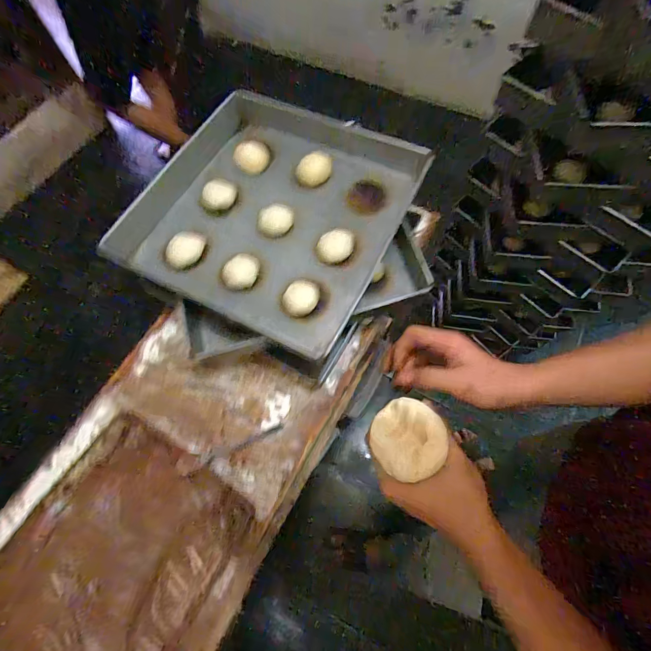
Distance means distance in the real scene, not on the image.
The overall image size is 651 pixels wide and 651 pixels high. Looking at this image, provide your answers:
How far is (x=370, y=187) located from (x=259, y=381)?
42.1cm

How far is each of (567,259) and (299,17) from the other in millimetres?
696

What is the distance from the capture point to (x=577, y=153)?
0.583 meters

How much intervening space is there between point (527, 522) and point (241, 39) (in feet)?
2.442

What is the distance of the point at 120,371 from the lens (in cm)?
67.5

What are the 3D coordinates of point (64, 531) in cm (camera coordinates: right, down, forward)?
(-38.9, 30.8, 52.9)

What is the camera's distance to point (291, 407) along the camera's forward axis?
25.29 inches

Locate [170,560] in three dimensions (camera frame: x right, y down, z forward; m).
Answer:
(-0.238, 0.361, 0.544)

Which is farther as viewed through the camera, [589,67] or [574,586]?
[589,67]

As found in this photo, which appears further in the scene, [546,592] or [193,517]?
[193,517]

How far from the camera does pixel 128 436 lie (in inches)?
22.91

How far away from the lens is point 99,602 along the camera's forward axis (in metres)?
0.509

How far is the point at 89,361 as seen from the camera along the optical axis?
3.117ft

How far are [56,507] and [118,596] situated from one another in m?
0.160

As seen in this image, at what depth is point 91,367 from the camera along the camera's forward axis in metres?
0.966

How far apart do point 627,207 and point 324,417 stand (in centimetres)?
66.6

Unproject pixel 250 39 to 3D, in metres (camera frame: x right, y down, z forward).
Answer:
(-0.117, -0.446, 0.552)

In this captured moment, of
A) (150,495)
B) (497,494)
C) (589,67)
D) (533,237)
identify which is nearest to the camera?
(497,494)

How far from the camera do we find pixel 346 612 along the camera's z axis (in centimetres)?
48.7

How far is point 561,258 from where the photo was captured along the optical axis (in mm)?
784

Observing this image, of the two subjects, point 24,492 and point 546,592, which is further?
point 24,492

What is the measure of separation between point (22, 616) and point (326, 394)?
20.65 inches

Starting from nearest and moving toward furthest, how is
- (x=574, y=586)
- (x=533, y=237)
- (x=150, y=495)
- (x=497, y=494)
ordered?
(x=574, y=586) < (x=497, y=494) < (x=150, y=495) < (x=533, y=237)
